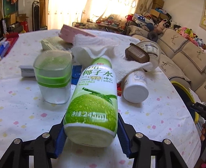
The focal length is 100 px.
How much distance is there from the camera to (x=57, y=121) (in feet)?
0.420

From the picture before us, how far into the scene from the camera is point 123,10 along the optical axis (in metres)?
2.178

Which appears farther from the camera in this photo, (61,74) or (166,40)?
(166,40)

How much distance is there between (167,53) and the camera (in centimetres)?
158.7

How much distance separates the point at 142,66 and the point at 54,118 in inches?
7.52

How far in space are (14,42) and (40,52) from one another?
5.96 inches

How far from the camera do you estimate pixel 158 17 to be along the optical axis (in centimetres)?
181.8

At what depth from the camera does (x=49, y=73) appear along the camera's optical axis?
10.6 cm

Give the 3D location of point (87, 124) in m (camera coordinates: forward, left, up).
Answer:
(0.077, 0.013, -0.033)

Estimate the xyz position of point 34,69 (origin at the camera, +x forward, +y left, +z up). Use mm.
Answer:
(103, 83, 19)

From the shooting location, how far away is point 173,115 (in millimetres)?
194

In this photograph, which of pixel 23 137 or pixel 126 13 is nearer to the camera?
pixel 23 137

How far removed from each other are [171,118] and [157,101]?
0.056 m

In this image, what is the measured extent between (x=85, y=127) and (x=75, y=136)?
0.066ft

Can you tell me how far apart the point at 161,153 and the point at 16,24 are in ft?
7.404

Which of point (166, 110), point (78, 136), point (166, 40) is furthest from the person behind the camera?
point (166, 40)

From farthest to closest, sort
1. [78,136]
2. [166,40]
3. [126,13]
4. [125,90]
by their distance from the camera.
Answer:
1. [126,13]
2. [166,40]
3. [125,90]
4. [78,136]

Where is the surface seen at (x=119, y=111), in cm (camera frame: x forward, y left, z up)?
(16.8, -2.8, -4.6)

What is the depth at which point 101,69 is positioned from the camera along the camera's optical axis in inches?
5.26

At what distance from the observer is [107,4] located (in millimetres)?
2044

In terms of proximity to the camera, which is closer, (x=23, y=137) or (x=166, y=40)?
(x=23, y=137)

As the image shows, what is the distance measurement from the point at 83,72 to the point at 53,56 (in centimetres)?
4.7

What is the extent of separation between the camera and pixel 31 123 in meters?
0.112
